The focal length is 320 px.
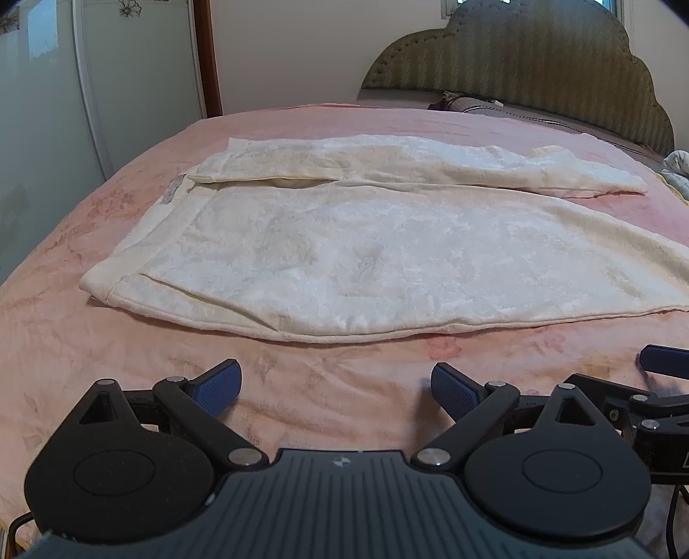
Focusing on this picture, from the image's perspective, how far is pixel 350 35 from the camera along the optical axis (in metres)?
1.228

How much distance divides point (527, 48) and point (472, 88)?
418 millimetres

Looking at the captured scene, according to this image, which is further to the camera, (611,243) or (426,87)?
(426,87)

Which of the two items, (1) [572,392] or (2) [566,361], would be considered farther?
(2) [566,361]

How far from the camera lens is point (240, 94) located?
1455 mm

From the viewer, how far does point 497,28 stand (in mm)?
1075

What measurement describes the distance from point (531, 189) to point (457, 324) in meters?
0.287

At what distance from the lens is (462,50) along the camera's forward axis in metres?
1.192

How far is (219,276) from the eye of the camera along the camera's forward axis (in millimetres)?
226

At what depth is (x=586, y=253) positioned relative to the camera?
0.255 meters

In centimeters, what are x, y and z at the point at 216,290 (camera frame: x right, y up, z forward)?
(-8.6, -0.2, 21.1)

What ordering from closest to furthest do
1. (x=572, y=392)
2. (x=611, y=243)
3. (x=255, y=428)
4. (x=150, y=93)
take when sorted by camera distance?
(x=572, y=392), (x=255, y=428), (x=611, y=243), (x=150, y=93)

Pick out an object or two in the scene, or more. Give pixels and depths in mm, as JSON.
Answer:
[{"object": "dark pillow", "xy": [474, 103], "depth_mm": 1172}, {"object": "green padded headboard", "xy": [538, 82], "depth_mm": 1222}, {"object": "pink bedspread", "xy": [108, 344], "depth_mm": 188}]

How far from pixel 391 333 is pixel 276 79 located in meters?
1.675

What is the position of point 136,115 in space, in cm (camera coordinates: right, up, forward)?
(-73.5, 61.3, 86.6)

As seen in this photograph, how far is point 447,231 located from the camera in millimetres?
277

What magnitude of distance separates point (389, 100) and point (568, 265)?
1.504 meters

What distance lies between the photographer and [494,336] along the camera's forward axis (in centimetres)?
18.6
